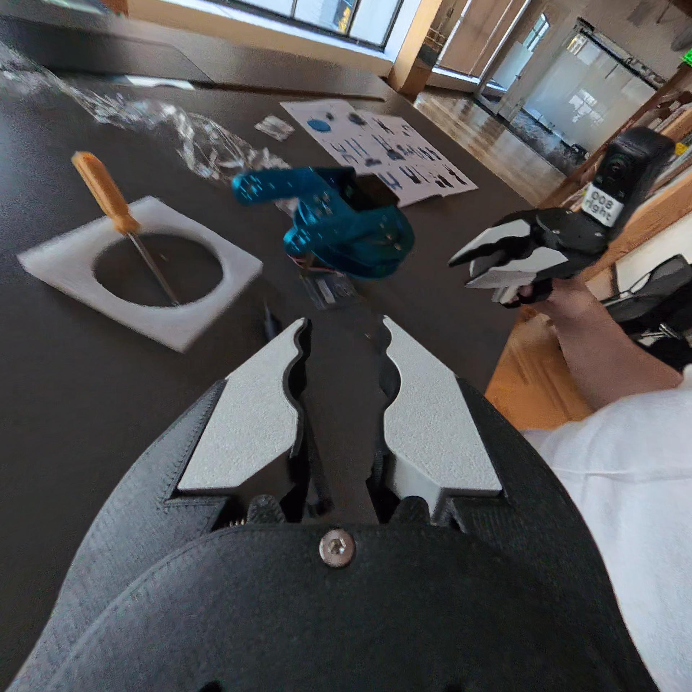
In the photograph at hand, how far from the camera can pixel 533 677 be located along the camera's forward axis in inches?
1.48

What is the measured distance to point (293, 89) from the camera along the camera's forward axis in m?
0.573

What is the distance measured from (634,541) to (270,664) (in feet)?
0.931

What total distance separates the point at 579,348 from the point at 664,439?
0.527 feet

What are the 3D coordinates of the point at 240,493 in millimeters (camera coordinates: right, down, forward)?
(-23, 32, 63)

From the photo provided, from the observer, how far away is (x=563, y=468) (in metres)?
0.275

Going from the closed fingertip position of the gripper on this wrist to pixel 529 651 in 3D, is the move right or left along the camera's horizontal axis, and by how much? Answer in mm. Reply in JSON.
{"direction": "right", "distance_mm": 26}

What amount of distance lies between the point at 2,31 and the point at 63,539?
530 millimetres

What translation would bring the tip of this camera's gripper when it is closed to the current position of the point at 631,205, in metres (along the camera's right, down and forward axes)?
(0.269, -0.118, 0.120)

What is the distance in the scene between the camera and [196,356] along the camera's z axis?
219 mm

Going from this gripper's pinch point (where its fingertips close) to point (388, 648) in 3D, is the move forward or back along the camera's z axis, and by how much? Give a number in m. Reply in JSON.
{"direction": "back", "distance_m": 0.113}

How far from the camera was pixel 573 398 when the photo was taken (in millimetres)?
2449

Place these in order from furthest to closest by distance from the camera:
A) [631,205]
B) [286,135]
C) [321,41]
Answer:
[321,41] → [286,135] → [631,205]

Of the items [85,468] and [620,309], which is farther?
[620,309]

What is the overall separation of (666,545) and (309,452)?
0.245 metres

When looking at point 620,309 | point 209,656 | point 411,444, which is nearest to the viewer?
point 209,656

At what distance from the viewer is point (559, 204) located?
4.852 metres

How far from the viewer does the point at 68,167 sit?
0.259 m

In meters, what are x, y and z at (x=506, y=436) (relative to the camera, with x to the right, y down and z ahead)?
(0.041, 0.023, 0.074)

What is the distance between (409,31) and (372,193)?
6636mm

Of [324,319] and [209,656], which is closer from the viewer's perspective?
[209,656]

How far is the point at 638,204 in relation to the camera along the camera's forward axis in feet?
0.900

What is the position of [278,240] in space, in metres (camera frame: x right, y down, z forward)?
(-0.075, -0.118, 0.324)

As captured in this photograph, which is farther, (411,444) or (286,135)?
(286,135)

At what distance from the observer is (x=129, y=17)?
2.230m

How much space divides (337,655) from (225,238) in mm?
319

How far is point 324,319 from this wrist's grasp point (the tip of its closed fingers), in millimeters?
141
